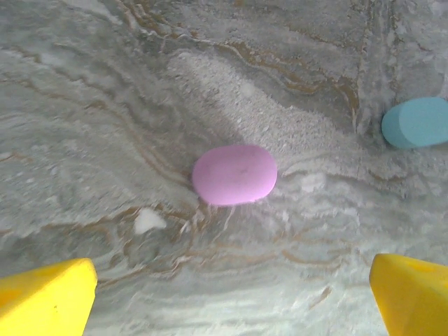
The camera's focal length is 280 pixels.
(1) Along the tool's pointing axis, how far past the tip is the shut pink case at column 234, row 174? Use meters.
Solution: Approximately 0.100 meters
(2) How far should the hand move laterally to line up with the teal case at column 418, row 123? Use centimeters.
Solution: Right: 15.4 centimeters
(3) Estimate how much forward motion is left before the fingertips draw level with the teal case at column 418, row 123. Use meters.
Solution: Approximately 0.152 meters
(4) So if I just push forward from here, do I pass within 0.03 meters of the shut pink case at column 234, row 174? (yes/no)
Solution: Yes
